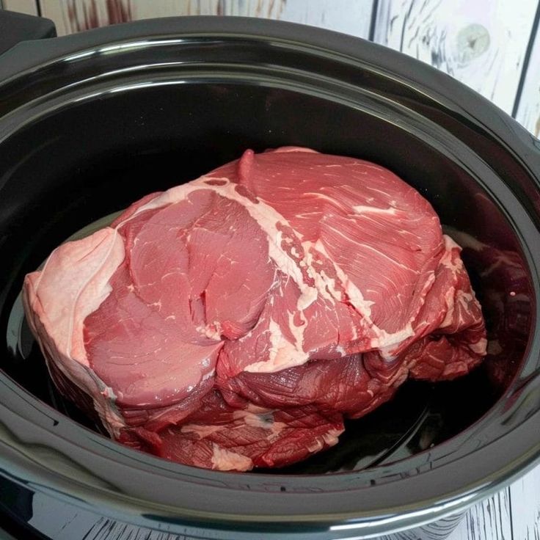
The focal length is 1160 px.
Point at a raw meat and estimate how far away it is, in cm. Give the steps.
Position in the image: (254, 309)
Edges: (42, 349), (464, 272)
Span in the image = sqrt((464 - 42)**2 + (349 - 272)**2) = 429 px
Real span ~ 22.5 cm
Distance from the camera = focal length * real span / span in the image = 1160 * 22.5 / 429 = 60.8 cm
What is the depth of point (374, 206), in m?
0.648
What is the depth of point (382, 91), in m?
0.674
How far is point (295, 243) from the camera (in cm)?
61.8
